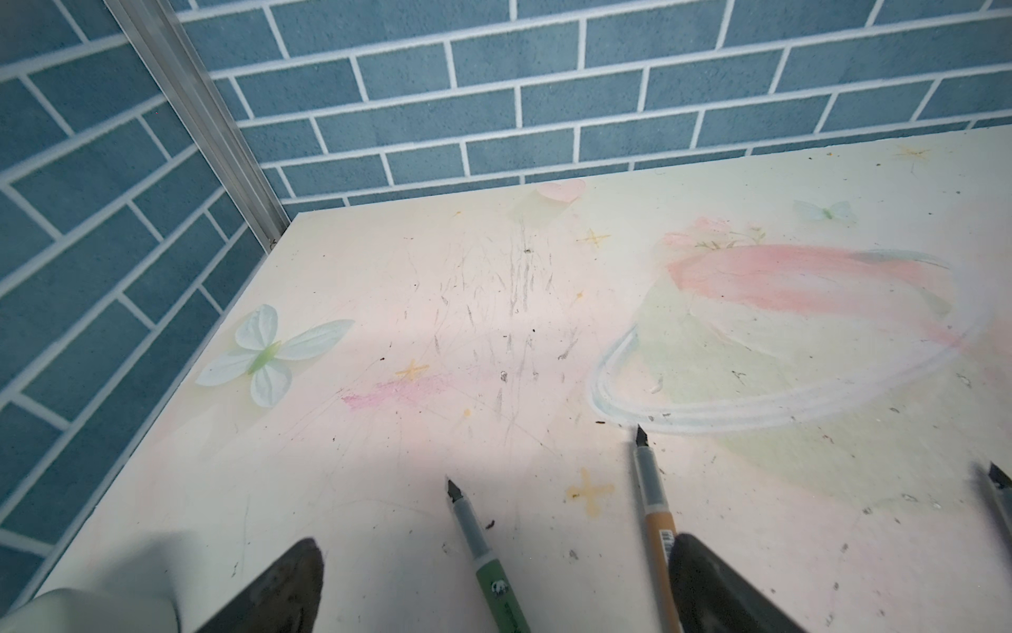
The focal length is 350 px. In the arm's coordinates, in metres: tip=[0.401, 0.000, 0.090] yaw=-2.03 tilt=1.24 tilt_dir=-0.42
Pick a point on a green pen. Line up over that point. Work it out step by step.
Green pen: at (493, 583)
Going straight down, the gripper lands at: (508, 610)
Offset right in the image ≈ -0.006 m
Offset up in the image ≈ 0.009 m
Image right, in the arm's axes = (cos(yaw), sin(yaw)) = (cos(-2.03), sin(-2.03)) = (-0.443, -0.896)
Image up, in the arm's axes = (-sin(yaw), cos(yaw)) = (0.896, -0.443)
Move = offset right · image right + offset up · image up = -0.006 · (-0.443, -0.896) + 0.009 · (0.896, -0.443) = (0.011, 0.001) m
Goal = tip + move = (0.401, 0.000) + (0.011, 0.001) = (0.412, 0.001) m
Distance to move = √(0.011² + 0.001²) = 0.011 m
Already lined up (within 0.02 m)? 0.011 < 0.02, so yes
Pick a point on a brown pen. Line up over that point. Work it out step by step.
Brown pen: at (659, 517)
Going straight down, the gripper lands at: (508, 610)
Offset right in the image ≈ 0.070 m
Offset up in the image ≈ 0.030 m
Image right, in the arm's axes = (cos(yaw), sin(yaw)) = (cos(-2.03), sin(-2.03)) = (-0.443, -0.896)
Image up, in the arm's axes = (-sin(yaw), cos(yaw)) = (0.896, -0.443)
Move = offset right · image right + offset up · image up = 0.070 · (-0.443, -0.896) + 0.030 · (0.896, -0.443) = (-0.004, -0.076) m
Goal = tip + move = (0.401, 0.000) + (-0.004, -0.076) = (0.397, -0.076) m
Distance to move = √((-0.004)² + (-0.076)²) = 0.076 m
Already lined up (within 0.02 m)? 0.076 ≥ 0.02, so no
